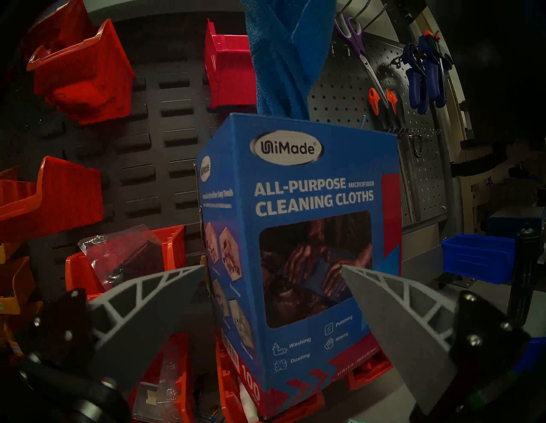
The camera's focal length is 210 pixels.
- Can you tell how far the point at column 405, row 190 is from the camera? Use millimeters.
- The point at column 405, row 190 sits about 438 millimeters away.
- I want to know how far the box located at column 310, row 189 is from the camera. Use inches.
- It's about 5.9 inches away.
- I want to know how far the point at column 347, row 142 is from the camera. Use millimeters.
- The point at column 347, row 142 sits about 163 millimeters away.
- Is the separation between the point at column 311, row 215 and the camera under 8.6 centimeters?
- nope
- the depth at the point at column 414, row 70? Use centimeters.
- I'd estimate 41.7 centimeters.
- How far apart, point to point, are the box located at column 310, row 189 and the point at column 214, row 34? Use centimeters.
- About 21.8 centimeters.
